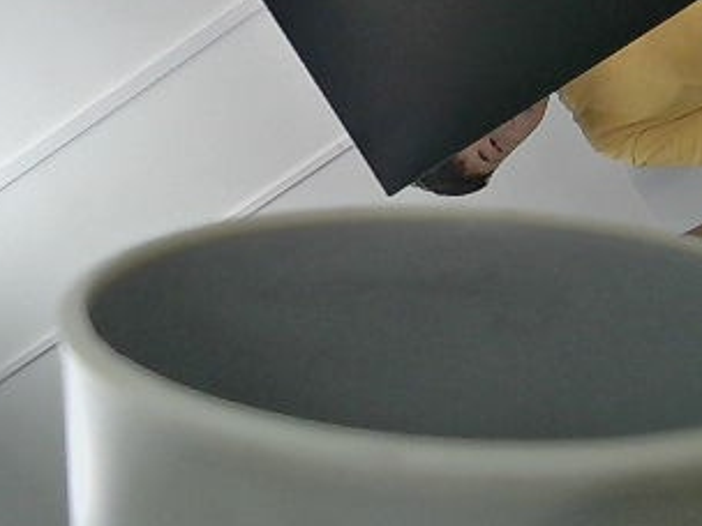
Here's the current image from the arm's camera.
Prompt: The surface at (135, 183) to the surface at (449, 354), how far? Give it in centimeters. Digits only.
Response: 264.5

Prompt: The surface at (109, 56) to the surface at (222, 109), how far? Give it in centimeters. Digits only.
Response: 30.8

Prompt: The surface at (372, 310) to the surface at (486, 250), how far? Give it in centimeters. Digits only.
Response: 1.8

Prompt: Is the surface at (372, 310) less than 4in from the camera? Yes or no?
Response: no

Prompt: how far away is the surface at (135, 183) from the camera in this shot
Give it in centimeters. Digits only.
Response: 273.2

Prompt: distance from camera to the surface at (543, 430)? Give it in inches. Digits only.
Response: 6.3

